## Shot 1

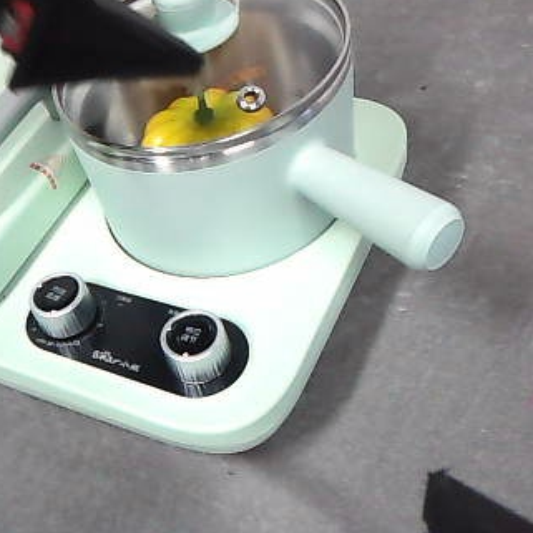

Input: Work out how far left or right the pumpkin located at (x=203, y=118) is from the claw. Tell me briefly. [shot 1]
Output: 0.022 meters right, roughly.
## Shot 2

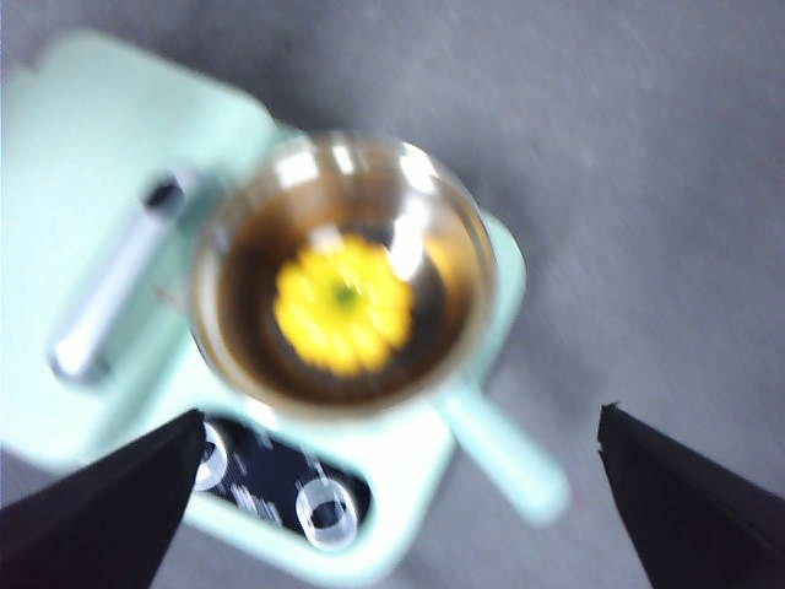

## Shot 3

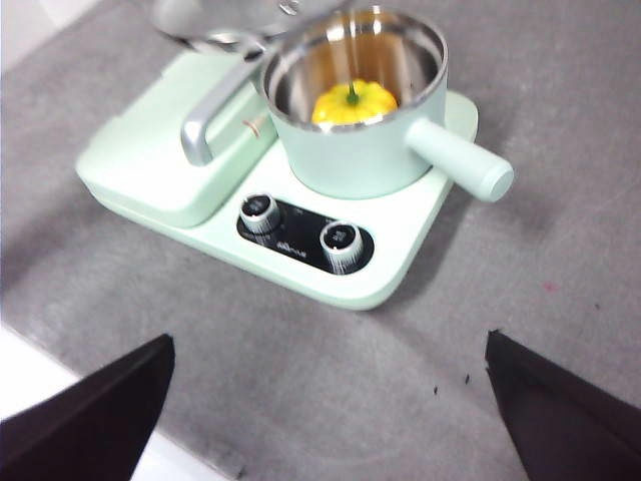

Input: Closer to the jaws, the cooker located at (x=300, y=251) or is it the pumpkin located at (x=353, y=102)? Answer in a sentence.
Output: The closer one is the cooker.
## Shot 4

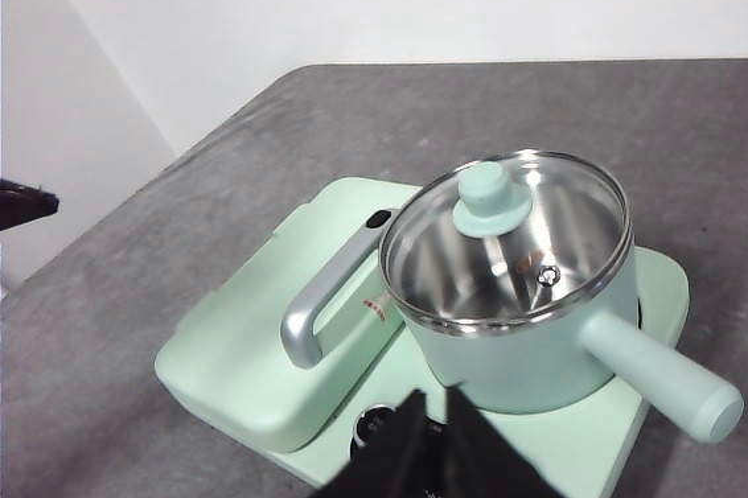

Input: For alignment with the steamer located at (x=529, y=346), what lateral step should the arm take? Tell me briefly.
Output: Looks like 0.052 meters right.
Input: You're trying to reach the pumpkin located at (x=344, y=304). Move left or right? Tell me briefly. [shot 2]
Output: Left.
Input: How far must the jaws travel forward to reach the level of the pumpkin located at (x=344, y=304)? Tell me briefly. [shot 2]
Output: 0.178 meters forward.
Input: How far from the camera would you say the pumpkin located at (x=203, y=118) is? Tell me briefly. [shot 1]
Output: Maybe 0.411 meters.
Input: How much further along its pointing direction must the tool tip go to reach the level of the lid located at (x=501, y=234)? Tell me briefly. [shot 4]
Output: The lid located at (x=501, y=234): 0.232 meters.
